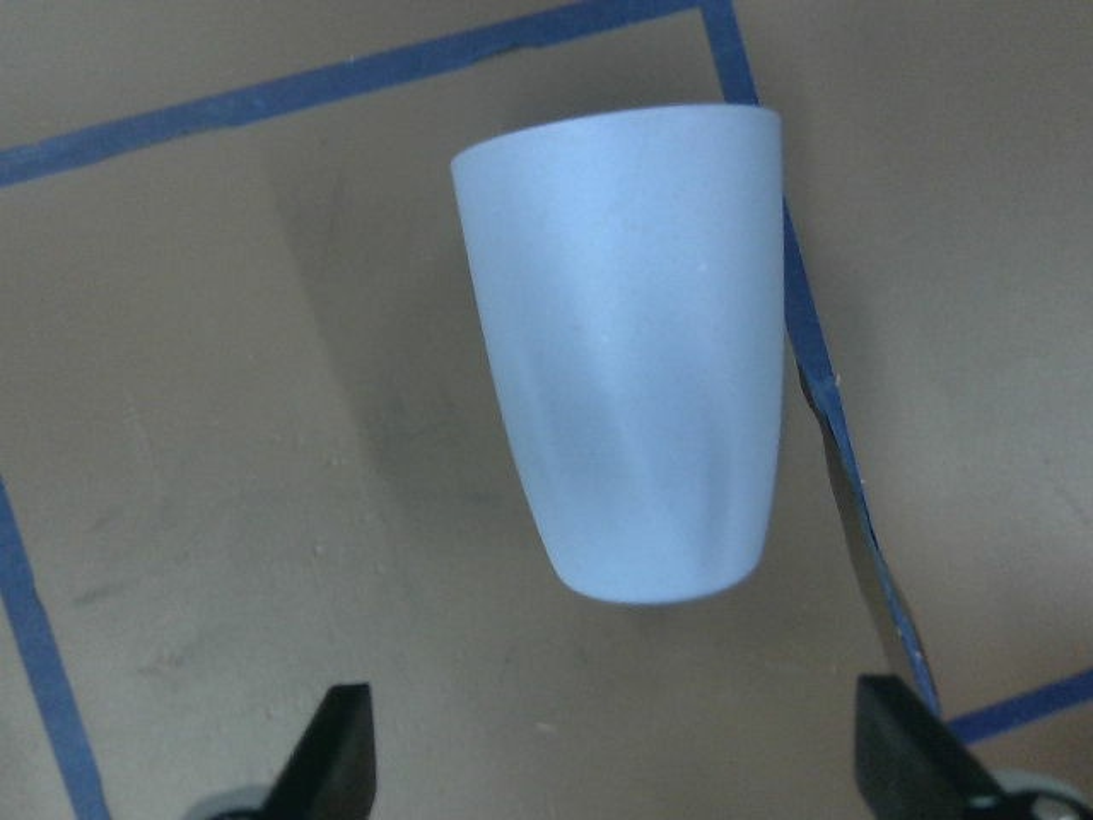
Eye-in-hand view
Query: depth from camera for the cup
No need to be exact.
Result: 17cm.
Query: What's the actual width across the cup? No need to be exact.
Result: Best guess: 7cm.
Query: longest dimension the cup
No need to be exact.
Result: Somewhere around 11cm.
